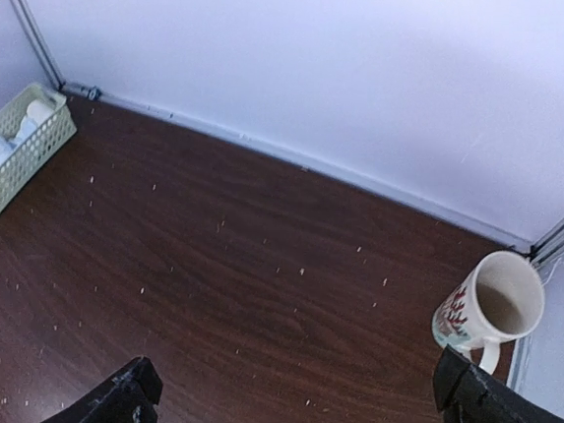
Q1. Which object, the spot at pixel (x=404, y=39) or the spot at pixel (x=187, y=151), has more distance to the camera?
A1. The spot at pixel (x=187, y=151)

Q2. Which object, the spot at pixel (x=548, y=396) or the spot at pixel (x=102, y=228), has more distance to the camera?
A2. The spot at pixel (x=102, y=228)

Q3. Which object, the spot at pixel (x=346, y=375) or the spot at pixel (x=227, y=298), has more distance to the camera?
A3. The spot at pixel (x=227, y=298)

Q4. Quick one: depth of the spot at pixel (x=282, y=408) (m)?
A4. About 0.348 m

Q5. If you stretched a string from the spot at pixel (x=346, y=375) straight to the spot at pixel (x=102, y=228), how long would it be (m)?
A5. About 0.423 m

